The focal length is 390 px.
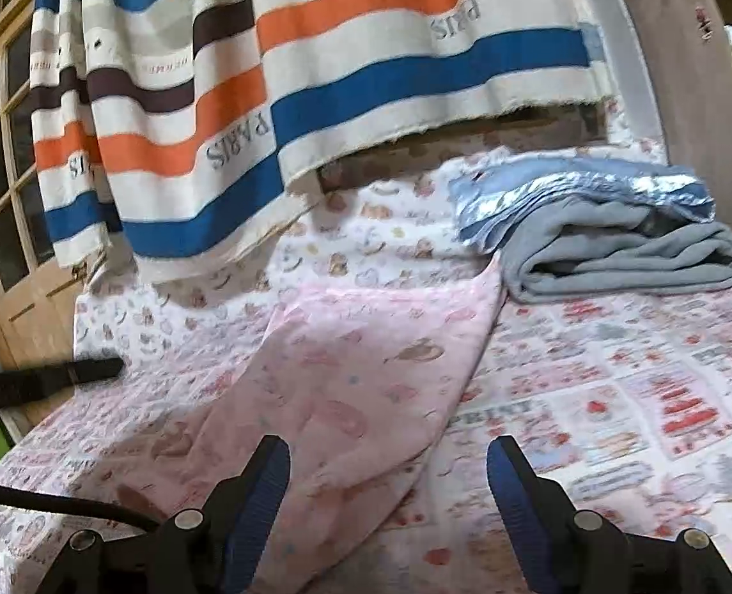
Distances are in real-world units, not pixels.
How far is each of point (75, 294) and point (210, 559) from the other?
1.151 m

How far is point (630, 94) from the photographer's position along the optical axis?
48.7 cm

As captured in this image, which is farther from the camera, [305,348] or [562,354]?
[305,348]

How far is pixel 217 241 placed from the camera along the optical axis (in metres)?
0.542

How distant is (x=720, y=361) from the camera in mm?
174

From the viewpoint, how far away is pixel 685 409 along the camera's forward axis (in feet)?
0.509

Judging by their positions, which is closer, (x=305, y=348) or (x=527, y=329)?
(x=527, y=329)

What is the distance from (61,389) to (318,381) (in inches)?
7.28

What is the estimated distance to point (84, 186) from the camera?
0.528 m

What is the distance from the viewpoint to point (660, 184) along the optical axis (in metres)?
0.310

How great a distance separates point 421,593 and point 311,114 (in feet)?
1.658

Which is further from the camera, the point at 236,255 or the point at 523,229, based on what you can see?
the point at 236,255

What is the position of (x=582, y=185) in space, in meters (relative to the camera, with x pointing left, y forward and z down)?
(-0.211, 0.337, -0.116)

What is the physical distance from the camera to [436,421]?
21.0 centimetres

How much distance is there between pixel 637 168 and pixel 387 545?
0.457 metres

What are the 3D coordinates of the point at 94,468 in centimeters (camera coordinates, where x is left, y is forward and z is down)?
(24.2, 26.0, 14.0)

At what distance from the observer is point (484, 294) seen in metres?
0.365

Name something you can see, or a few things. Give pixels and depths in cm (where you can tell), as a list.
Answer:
- striped curtain [323,58]: 46.7 cm
- pink printed pants [351,395]
- patterned sheet [676,395]: 16.6 cm
